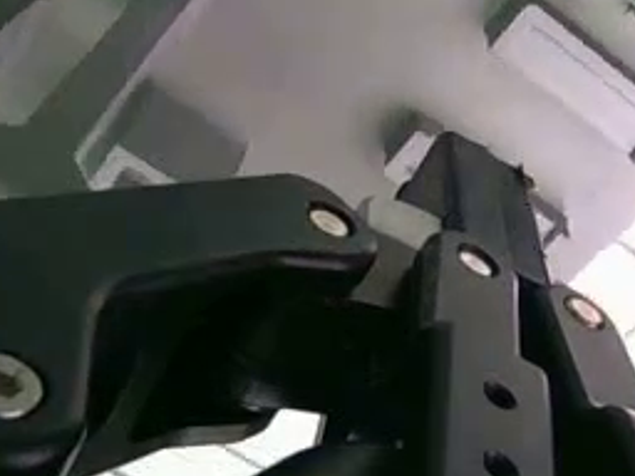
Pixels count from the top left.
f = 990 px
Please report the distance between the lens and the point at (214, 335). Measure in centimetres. 11.0cm
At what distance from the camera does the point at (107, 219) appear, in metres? 0.099m
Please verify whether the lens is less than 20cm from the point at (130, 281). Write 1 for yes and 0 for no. 1
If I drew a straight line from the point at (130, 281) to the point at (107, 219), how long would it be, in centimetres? 0.9cm
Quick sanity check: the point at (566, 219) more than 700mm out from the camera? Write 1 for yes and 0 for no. 0
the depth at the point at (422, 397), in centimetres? 9.3cm
